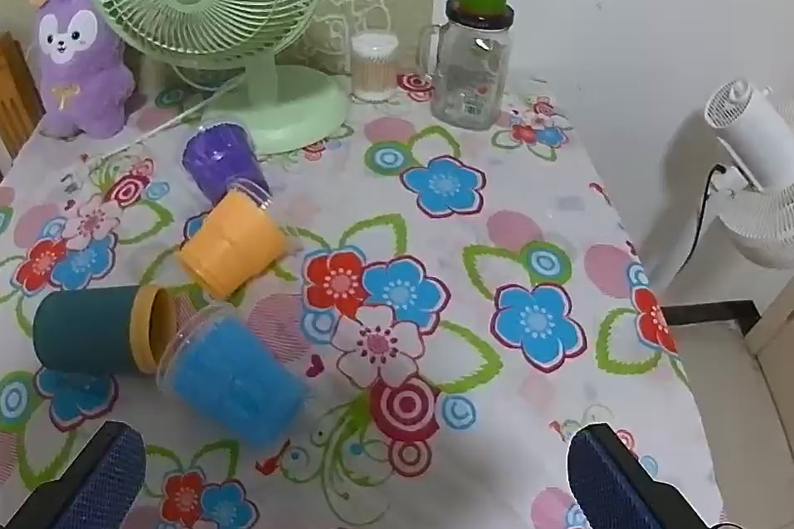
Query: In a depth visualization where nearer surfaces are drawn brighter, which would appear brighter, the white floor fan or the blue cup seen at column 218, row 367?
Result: The blue cup.
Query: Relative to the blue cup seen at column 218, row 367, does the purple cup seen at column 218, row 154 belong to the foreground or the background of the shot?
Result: The background.
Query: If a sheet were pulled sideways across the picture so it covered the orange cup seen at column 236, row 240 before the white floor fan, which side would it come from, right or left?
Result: Left.
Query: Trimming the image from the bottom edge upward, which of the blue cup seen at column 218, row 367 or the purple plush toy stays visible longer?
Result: The purple plush toy.
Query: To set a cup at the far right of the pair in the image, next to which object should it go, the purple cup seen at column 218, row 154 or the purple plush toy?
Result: The purple cup.
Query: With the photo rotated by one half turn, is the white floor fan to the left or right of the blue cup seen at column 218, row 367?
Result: Left.
